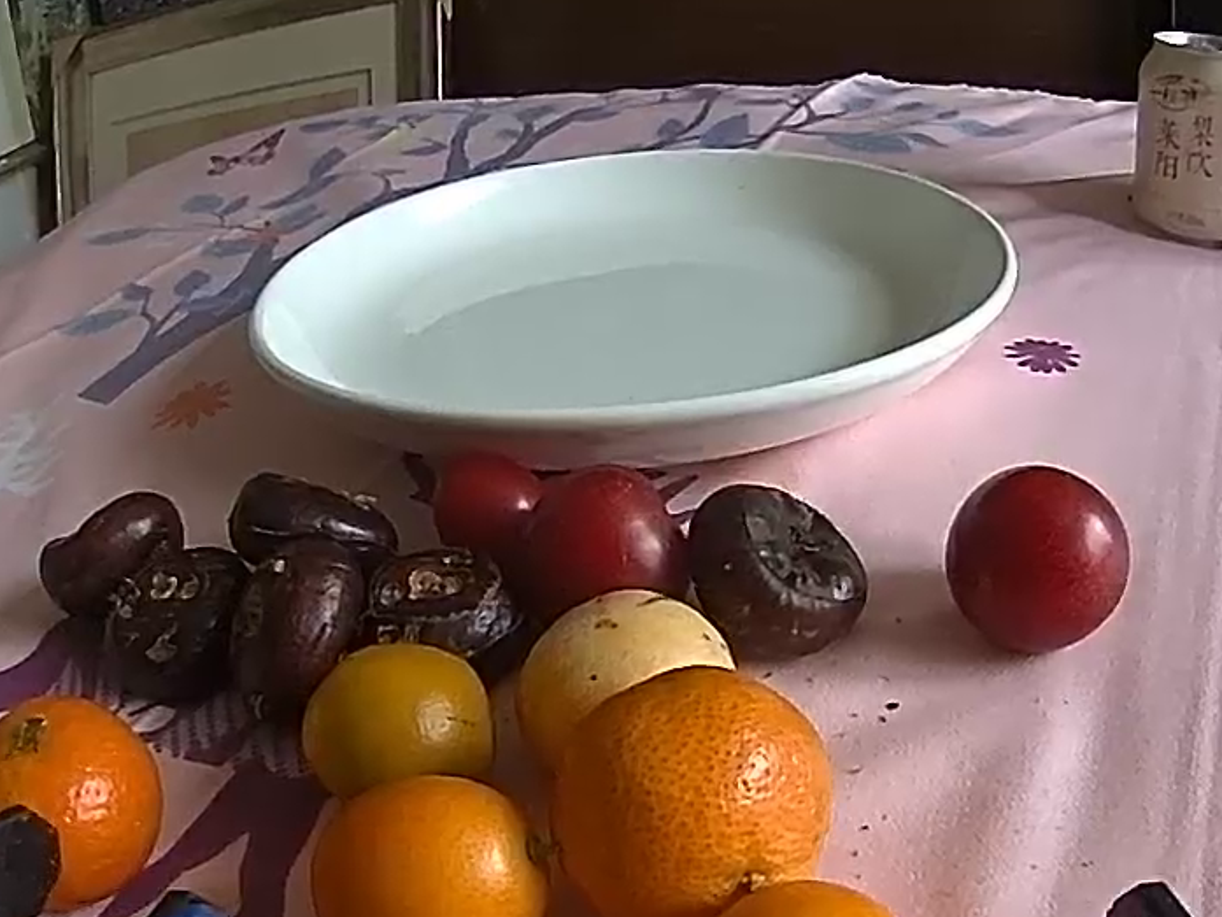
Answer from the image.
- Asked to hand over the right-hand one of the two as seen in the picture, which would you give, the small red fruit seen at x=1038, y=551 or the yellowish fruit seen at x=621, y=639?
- The small red fruit
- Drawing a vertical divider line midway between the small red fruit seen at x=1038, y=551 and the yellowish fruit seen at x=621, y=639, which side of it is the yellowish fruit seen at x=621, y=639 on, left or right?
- Left
